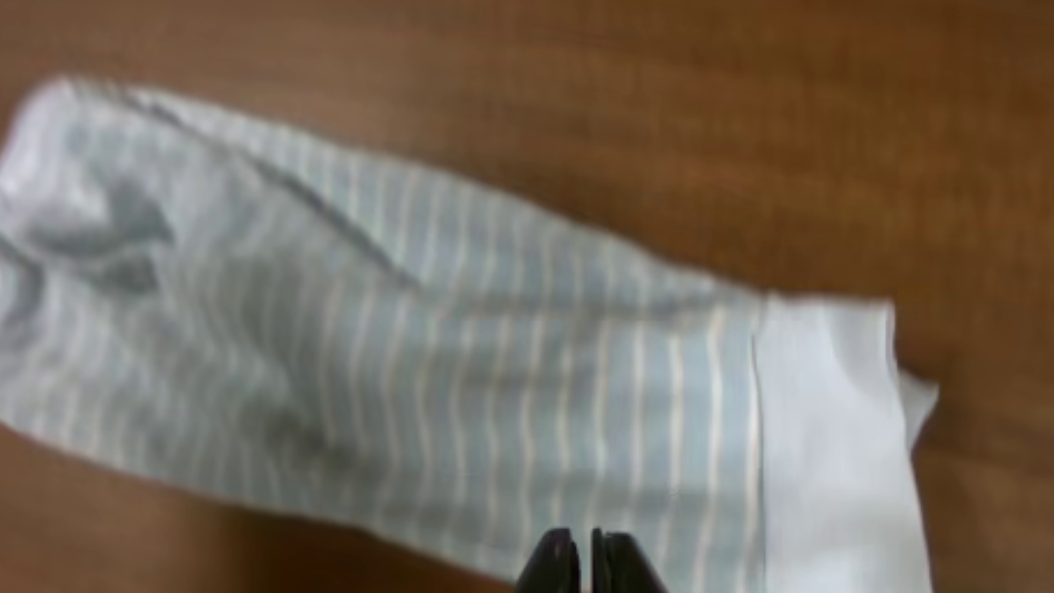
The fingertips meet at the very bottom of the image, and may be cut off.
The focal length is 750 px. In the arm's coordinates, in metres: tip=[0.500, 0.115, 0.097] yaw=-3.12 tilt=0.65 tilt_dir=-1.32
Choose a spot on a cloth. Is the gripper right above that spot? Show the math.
Cloth: pixel (264, 314)
Going straight down, the gripper lands at: (672, 504)
Error right in the picture ~ -0.124 m
Error up in the picture ~ 0.053 m
Picture right, in the arm's axes = (cos(yaw), sin(yaw)) = (cos(-3.12), sin(-3.12)) = (-1.000, -0.022)
Picture up, in the arm's axes = (-sin(yaw), cos(yaw)) = (0.022, -1.000)
Move = error right * picture right + error up * picture up = -0.124 * (-1.000, -0.022) + 0.053 * (0.022, -1.000) = (0.125, -0.050) m
Goal = tip + move = (0.500, 0.115) + (0.125, -0.050) = (0.625, 0.065) m
Distance to move = sqrt(0.125**2 + (-0.050)**2) = 0.135 m
Lined up (within 0.02 m)? 0.135 >= 0.02, so no
